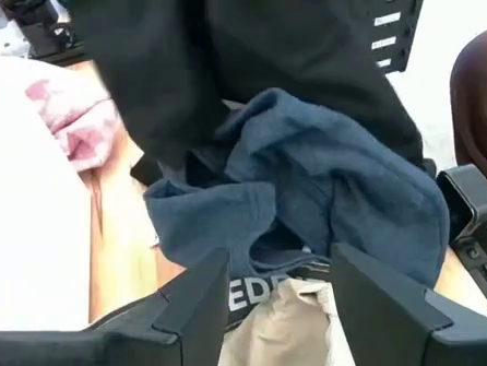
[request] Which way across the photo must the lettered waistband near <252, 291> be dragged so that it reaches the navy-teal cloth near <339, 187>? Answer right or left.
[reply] right
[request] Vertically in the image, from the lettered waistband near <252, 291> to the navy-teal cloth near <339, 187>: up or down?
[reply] up
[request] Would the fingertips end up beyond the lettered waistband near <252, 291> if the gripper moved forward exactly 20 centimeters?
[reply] Yes.
